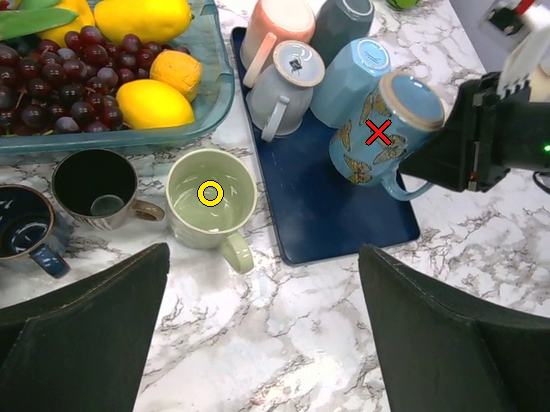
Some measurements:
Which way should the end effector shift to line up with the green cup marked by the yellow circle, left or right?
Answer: left
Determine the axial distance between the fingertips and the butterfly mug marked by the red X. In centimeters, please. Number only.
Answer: 22
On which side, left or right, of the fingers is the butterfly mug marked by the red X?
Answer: right
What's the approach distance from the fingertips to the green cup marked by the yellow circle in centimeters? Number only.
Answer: 20
